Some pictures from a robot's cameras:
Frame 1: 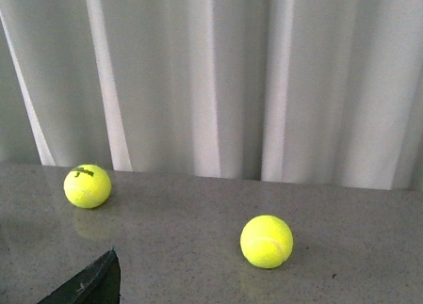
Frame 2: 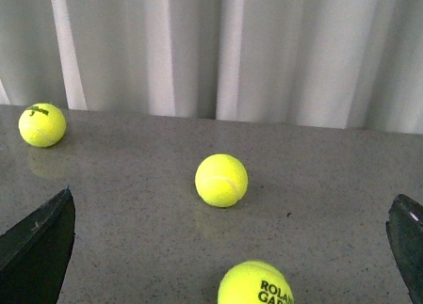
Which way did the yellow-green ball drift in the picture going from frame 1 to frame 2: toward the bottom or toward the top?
toward the top
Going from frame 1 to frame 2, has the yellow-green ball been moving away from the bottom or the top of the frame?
the bottom
